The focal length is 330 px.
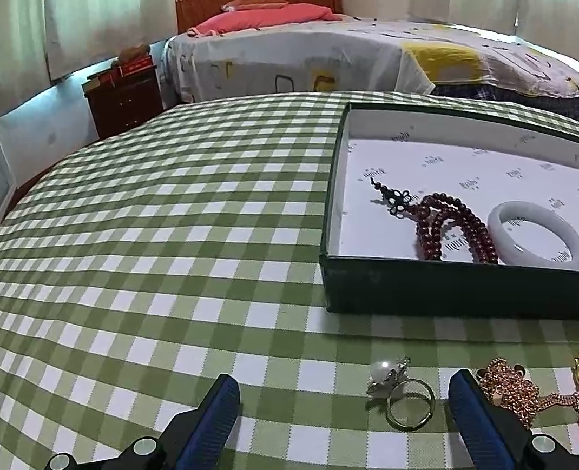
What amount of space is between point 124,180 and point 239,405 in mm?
267

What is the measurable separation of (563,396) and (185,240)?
0.739 ft

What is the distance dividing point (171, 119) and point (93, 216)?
0.775 feet

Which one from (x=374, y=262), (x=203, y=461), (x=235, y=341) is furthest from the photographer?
(x=235, y=341)

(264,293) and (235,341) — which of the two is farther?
(264,293)

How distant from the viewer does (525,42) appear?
1246mm

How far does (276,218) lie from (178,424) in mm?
148

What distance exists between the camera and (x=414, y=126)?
28.0 centimetres

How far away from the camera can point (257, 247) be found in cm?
19.2

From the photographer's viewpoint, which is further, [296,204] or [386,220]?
[296,204]

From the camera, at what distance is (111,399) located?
0.125 metres

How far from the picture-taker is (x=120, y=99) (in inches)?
68.37

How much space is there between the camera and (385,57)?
0.537 m

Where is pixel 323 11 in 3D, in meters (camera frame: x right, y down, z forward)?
(0.156, -1.575, 1.929)

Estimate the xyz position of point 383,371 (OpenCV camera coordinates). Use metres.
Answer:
(0.033, 0.048, 0.108)

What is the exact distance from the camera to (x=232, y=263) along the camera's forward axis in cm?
18.4

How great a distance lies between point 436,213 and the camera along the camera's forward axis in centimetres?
19.0

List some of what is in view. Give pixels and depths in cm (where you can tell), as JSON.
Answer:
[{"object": "pearl ring", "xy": [403, 395]}, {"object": "wooden nightstand", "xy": [123, 98], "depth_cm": 174.1}, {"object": "rose-gold chain", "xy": [511, 390]}, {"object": "bed", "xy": [368, 59], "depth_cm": 57.6}, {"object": "green jewelry box", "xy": [502, 299], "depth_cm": 12.1}]
